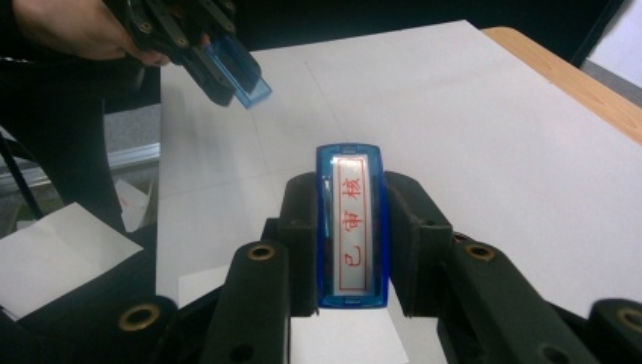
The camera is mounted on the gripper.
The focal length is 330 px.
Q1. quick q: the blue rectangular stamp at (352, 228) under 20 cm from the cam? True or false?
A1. true

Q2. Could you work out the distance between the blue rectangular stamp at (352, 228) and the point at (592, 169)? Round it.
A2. 36 cm

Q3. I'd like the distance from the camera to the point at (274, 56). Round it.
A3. 48 cm

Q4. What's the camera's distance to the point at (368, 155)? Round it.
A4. 10 cm

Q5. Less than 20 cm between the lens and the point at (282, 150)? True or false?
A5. false

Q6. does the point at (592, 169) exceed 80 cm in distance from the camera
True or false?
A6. false

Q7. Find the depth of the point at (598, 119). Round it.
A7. 38 cm

